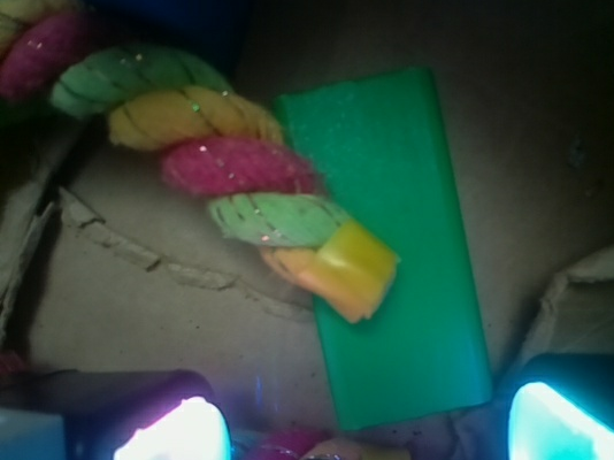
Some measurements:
**Question:** which direction does the green block at <407, 363> have to move sideways to be centered in the pic?
**Answer:** Left

**Question:** Which direction, right or left, would a robot push the green block at <407, 363> to get it to the pink plush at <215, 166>?
**Answer:** Left

**Question:** In screen terms, is the green block at <407, 363> up or down from the pink plush?
**Answer:** Down

